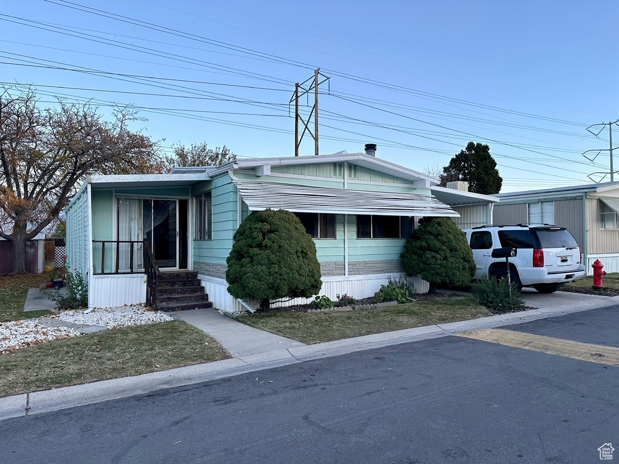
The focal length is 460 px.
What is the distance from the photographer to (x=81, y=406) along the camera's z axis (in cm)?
502

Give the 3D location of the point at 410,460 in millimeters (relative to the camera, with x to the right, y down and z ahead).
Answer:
(784, 1771, 3549)

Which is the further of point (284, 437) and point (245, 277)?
point (245, 277)

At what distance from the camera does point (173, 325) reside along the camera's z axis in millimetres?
8750

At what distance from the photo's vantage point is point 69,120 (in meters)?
20.8

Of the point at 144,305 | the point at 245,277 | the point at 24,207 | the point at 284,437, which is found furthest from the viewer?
the point at 24,207

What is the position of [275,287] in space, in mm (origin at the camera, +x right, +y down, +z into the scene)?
(-690, 1120, 9281)

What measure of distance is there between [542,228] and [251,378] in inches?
349

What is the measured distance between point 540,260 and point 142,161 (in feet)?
60.8

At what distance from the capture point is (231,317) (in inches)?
387

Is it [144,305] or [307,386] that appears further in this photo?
[144,305]

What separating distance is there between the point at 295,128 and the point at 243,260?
1523 cm

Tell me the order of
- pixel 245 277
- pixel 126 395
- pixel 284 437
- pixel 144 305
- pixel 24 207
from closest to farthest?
pixel 284 437 → pixel 126 395 → pixel 245 277 → pixel 144 305 → pixel 24 207

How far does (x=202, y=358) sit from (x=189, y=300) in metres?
4.65

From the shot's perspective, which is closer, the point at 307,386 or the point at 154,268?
the point at 307,386

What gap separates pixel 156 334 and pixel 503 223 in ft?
50.8

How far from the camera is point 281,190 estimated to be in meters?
10.6

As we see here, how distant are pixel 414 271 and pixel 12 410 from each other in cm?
955

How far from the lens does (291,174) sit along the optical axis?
11.3 m

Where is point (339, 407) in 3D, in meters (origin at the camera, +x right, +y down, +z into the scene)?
(0.31, 1.81, 4.73)

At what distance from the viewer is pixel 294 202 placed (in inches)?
404

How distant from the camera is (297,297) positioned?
33.7 feet

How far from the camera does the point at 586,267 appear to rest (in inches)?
664
